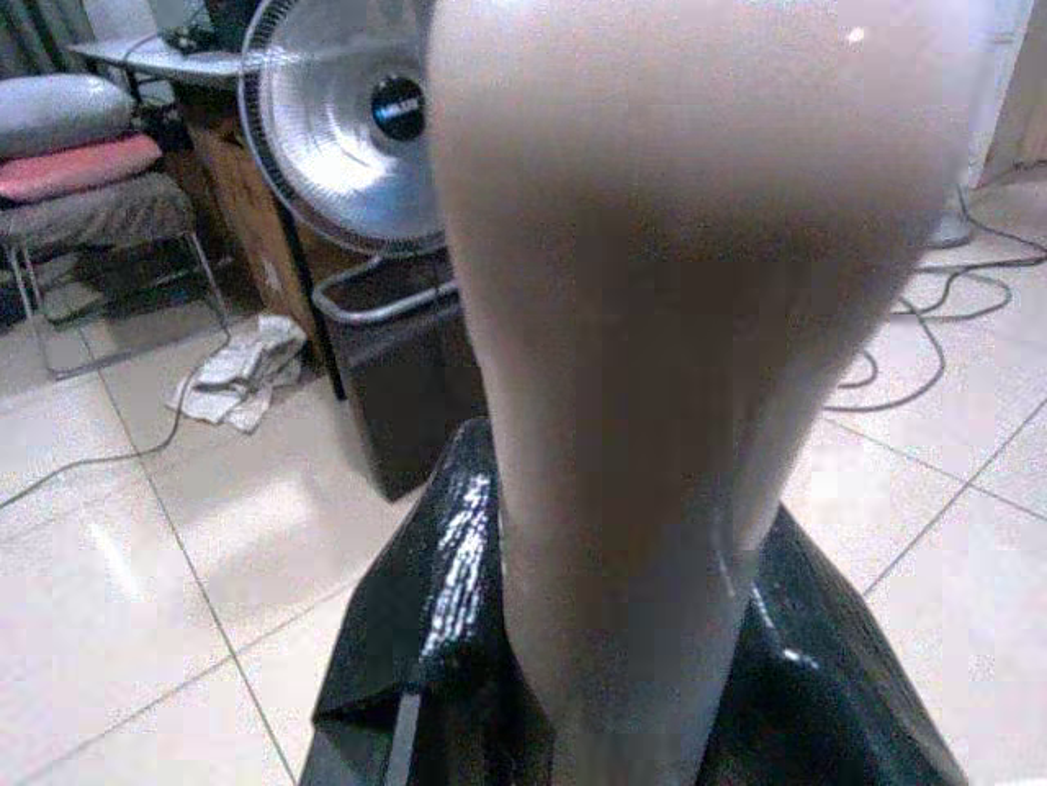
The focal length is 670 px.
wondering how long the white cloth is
My estimate is 274mm.
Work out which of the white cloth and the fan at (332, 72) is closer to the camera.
The fan, it seems.
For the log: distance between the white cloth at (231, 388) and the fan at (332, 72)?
roughly 711mm
